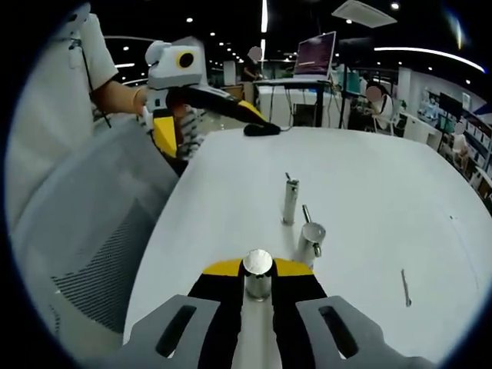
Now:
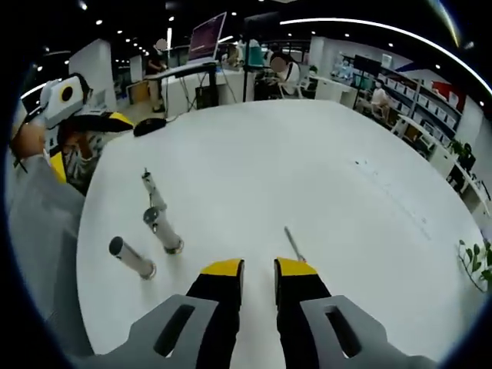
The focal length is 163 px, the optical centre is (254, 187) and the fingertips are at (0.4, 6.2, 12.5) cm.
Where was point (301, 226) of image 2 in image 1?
[412, 272]
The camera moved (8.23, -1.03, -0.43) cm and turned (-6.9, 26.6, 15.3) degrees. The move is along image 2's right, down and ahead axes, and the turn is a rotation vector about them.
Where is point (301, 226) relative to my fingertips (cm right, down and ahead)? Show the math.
Match in image 1: (412, 272)
Lens distortion: too large to triangulate
Depth by eye ≈ 20.4 cm
Right of the camera ≈ 6.2 cm
Down from the camera ≈ 5.1 cm
From the fingertips = (right, down, depth) - fingertips = (6.2, 5.1, 20.4) - (0.4, 6.2, 12.5) = (5.8, -1.1, 7.9) cm
Between the fingers? no
